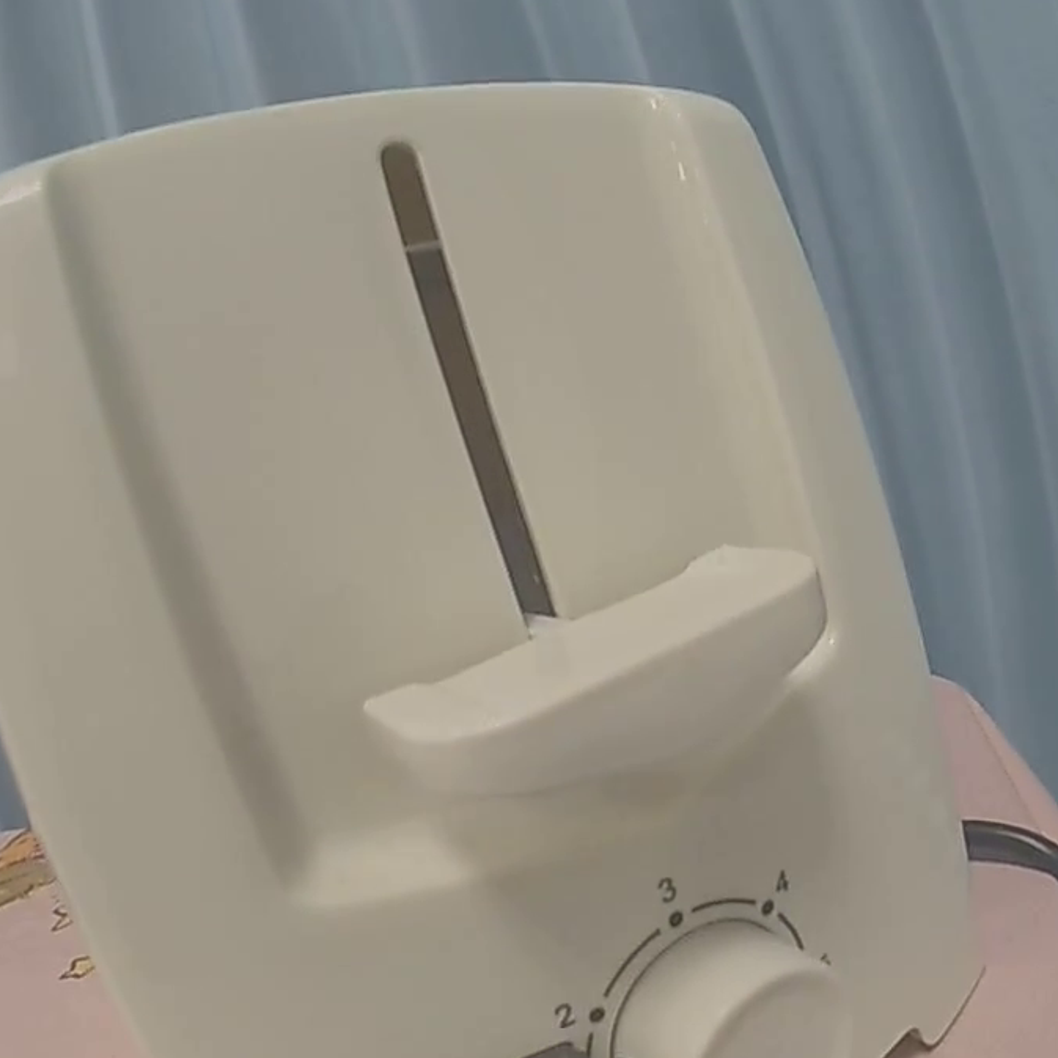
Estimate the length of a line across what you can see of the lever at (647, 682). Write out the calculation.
Physical size ≈ 4.5 cm
Opposite edges: (414, 773), (826, 613)
Apparent size = sqrt((826 - 414)^2 + (773 - 613)^2) = 442 px
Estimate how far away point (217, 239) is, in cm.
7.1
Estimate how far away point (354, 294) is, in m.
0.078
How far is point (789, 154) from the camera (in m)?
0.688
